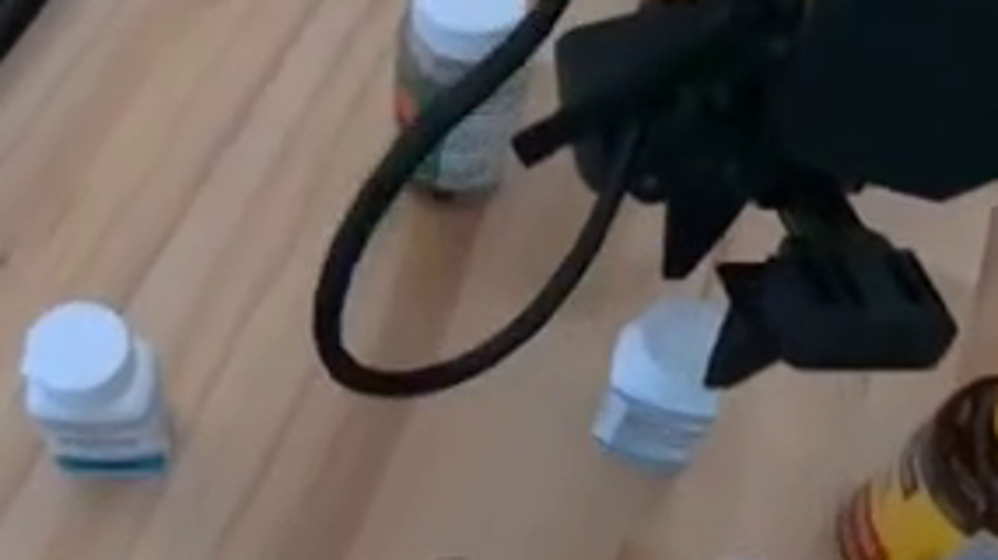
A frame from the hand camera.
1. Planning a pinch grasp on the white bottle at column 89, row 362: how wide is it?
50mm
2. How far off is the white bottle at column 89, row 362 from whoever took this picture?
430mm
